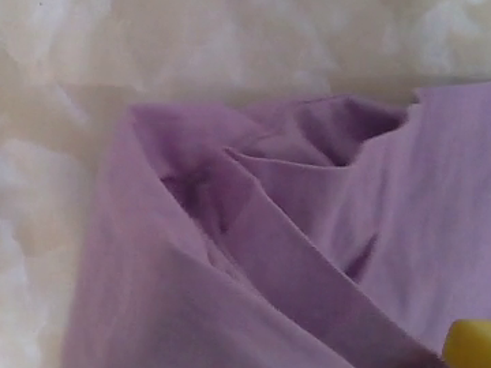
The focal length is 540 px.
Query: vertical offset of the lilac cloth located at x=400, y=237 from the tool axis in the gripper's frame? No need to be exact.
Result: It's 6 centimeters down in the gripper's frame.
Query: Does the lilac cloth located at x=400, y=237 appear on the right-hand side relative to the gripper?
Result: Yes
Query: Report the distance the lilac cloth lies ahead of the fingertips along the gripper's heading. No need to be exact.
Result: Looks like 11 centimeters.
